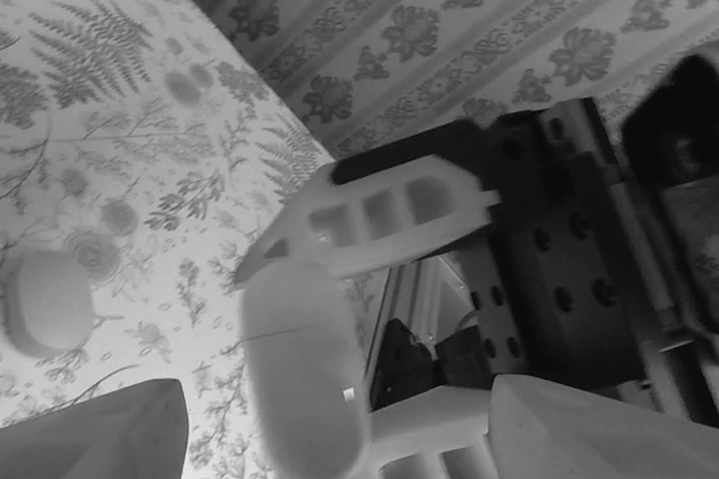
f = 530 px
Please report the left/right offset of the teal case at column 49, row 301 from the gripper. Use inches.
Left: 6.2in.

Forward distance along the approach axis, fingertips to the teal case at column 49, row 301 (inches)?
6.6in.

